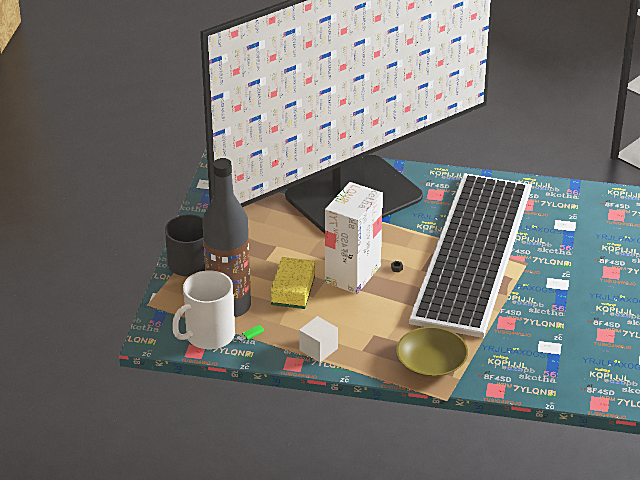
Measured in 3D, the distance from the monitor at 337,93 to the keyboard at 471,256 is 0.37 meters.
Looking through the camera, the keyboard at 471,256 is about 3.01 meters away.
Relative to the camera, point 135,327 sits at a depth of 2.89 meters.
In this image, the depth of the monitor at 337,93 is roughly 2.99 meters.
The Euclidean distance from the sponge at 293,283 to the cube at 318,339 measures 0.16 meters.
